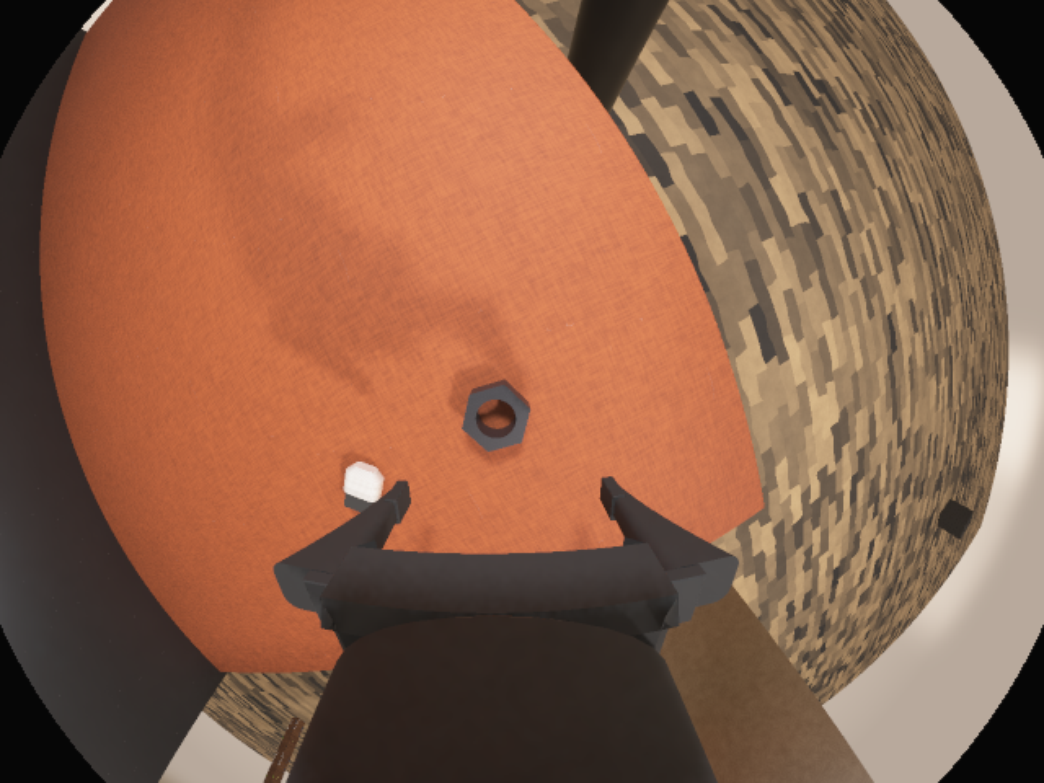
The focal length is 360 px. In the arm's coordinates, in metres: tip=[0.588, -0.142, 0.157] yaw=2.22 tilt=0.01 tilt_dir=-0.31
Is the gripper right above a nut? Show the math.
Nut: at (488, 433)
Going straight down, the gripper lands at: (506, 442)
Error right in the picture ≈ -0.012 m
Error up in the picture ≈ 0.011 m
Picture right, in the arm's axes = (cos(yaw), sin(yaw)) = (cos(2.22), sin(2.22)) = (-0.605, 0.797)
Picture up, in the arm's axes = (-sin(yaw), cos(yaw)) = (-0.797, -0.605)
Move = error right * picture right + error up * picture up = -0.012 * (-0.605, 0.797) + 0.011 * (-0.797, -0.605) = (-0.002, -0.016) m
Goal = tip + move = (0.588, -0.142) + (-0.002, -0.016) = (0.586, -0.158) m
Length of the move = sqrt((-0.002)^2 + (-0.016)^2) = 0.016 m
Lined up (within 0.02 m)? 0.016 < 0.02, so yes
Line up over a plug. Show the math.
Plug: at (362, 486)
Going straight down, the gripper lands at: (506, 442)
Error right in the picture ≈ -0.103 m
Error up in the picture ≈ -0.028 m
Picture right, in the arm's axes = (cos(yaw), sin(yaw)) = (cos(2.22), sin(2.22)) = (-0.605, 0.797)
Picture up, in the arm's axes = (-sin(yaw), cos(yaw)) = (-0.797, -0.605)
Move = error right * picture right + error up * picture up = -0.103 * (-0.605, 0.797) + (-0.028) * (-0.797, -0.605) = (0.085, -0.065) m
Goal = tip + move = (0.588, -0.142) + (0.085, -0.065) = (0.673, -0.207) m
Length of the move = sqrt(0.085^2 + (-0.065)^2) = 0.107 m
Lined up to begin with (within 0.02 m)? 0.107 >= 0.02, so no
